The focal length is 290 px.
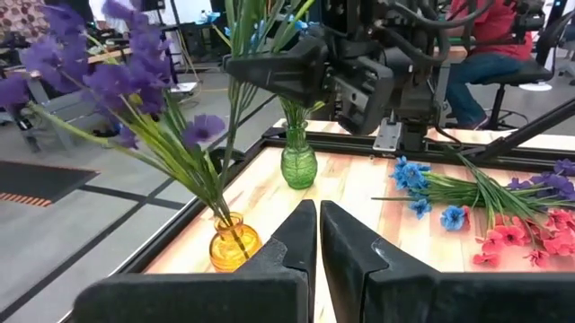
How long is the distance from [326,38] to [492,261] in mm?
370

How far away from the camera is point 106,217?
2.02 metres

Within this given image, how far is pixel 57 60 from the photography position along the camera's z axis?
0.684ft

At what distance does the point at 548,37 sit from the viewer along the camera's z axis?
206.5 centimetres

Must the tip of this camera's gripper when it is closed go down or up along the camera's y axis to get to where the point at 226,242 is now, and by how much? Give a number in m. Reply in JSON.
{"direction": "down", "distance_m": 0.073}

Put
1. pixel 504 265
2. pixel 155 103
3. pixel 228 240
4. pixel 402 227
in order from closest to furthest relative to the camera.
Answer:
pixel 155 103 < pixel 228 240 < pixel 504 265 < pixel 402 227

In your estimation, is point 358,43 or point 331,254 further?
point 358,43

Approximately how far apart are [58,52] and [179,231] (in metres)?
0.37

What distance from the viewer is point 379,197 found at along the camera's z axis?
54.7 centimetres

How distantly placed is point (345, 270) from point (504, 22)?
2.21m

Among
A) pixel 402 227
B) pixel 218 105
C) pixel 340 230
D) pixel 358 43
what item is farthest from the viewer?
pixel 218 105

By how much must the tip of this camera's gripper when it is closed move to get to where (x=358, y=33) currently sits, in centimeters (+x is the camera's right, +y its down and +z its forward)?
(5.0, -13.5, 14.7)

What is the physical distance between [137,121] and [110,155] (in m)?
3.21

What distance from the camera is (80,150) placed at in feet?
10.16

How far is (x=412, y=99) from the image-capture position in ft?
1.83

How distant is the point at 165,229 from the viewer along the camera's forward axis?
0.50 meters

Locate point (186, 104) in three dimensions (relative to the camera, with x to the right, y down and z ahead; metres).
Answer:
(-1.442, -0.830, 4.027)

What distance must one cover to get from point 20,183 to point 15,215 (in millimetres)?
586

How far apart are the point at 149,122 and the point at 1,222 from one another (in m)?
2.76

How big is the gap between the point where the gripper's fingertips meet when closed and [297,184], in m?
0.48

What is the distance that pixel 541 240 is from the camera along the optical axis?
39.3cm

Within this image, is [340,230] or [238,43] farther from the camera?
[238,43]

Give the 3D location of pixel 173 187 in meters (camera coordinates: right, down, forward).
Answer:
(-0.919, 0.180, 2.290)

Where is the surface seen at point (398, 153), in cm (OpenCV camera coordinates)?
(24.6, -2.4, 66.1)

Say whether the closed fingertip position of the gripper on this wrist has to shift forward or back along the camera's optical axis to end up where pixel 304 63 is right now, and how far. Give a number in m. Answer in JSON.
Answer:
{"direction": "forward", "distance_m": 0.141}

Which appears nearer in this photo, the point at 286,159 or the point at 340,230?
the point at 340,230

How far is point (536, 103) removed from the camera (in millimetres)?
3021
